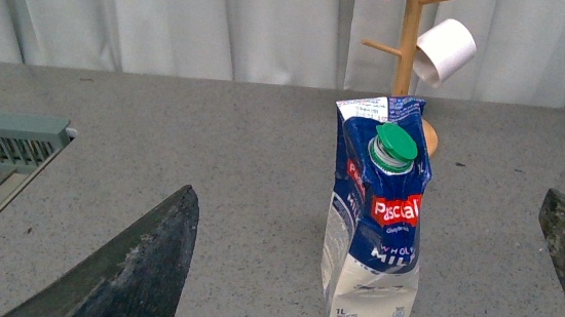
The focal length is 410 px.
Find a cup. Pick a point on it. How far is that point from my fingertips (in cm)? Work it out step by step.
Where the fingertips would meet: at (369, 201), depth ≈ 10.2 cm
Cup: at (446, 47), depth ≈ 51.8 cm
Ahead = object depth - fingertip depth = 51.8 - 10.2 = 41.6 cm
Right of the fingertips ≈ 13.9 cm
Down from the fingertips ≈ -11.8 cm
Total distance = √(ahead² + right² + down²) = √(41.6² + 13.9² + (-11.8)²) = 45.4 cm
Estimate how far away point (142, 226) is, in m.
0.081
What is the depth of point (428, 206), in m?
0.499
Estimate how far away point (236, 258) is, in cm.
42.0
